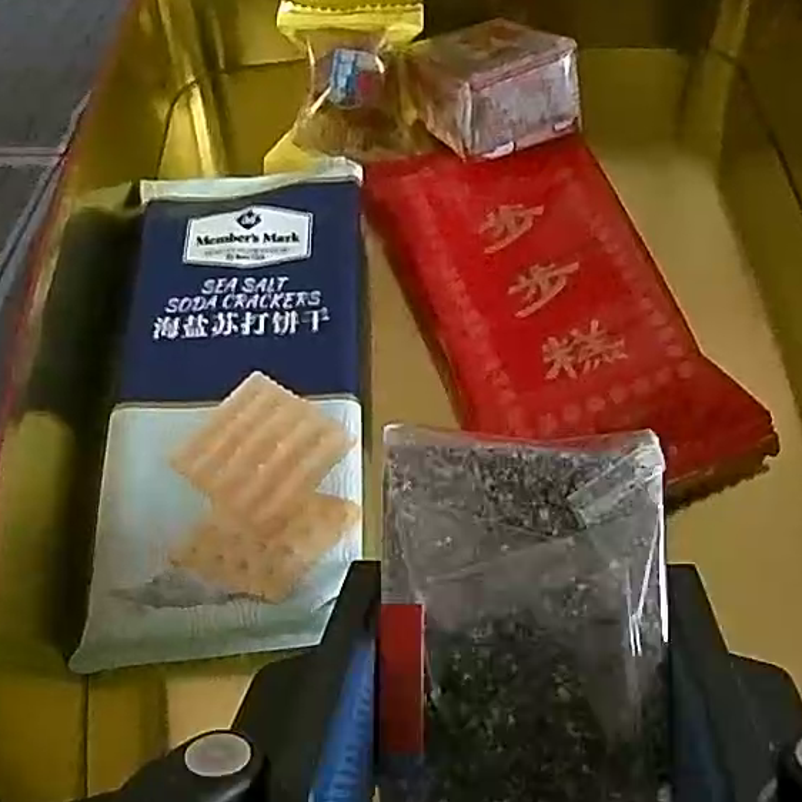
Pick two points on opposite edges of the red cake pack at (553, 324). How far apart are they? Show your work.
Physical size ≈ 5.4 cm
Edges: (453, 393), (652, 258)
Size in the image = √((652 - 453)² + (393 - 258)²) = 240 px
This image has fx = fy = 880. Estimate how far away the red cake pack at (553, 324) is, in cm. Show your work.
Distance from the camera = focal length · physical size / size in the image = 880 · 5.4 / 240 = 19.8 cm
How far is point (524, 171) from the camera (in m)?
0.209
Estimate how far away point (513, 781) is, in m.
0.099
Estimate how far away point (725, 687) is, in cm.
9.2
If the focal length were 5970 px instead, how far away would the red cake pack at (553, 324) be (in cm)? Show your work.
Distance from the camera = focal length · physical size / size in the image = 5970 · 5.4 / 240 = 134.3 cm
